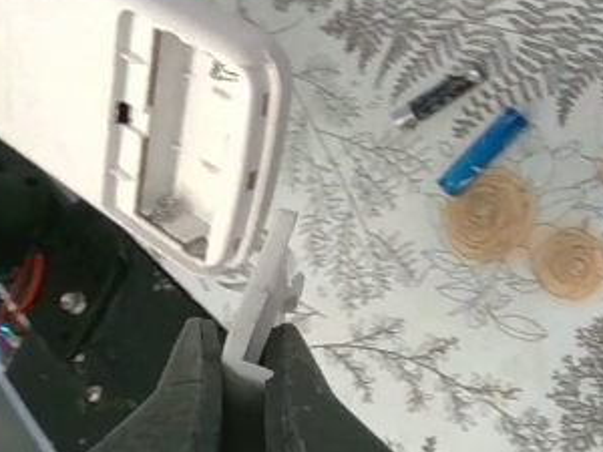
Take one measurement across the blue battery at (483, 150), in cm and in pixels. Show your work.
Actual size ≈ 4.3 cm
Opposite edges: (444, 190), (522, 112)
Apparent size = √((522 - 444)² + (190 - 112)²) = 110 px
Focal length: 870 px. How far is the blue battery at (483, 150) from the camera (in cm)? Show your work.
Distance = focal length · actual size / apparent size = 870 · 4.3 / 110 = 34.0 cm
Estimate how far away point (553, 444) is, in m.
0.313
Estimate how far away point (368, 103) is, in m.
0.401
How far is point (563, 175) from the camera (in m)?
0.333
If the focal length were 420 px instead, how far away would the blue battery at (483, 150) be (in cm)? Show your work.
Distance = focal length · actual size / apparent size = 420 · 4.3 / 110 = 16.4 cm
